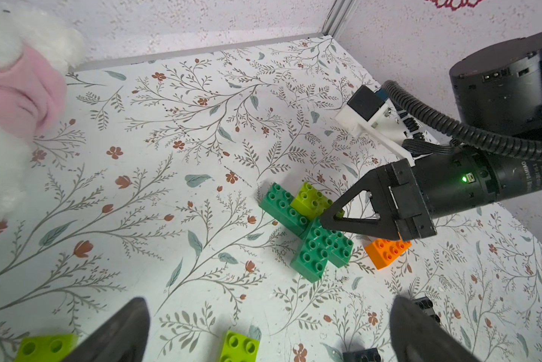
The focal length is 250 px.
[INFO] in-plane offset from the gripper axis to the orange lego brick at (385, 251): right: 0.152 m and down: 0.163 m
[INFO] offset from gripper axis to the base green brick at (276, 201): right: 0.005 m and down: 0.095 m
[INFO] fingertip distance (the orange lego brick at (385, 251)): 0.296 m
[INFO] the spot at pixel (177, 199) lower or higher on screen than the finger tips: higher
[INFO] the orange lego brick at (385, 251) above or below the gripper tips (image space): above
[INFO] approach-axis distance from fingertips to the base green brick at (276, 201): 0.207 m
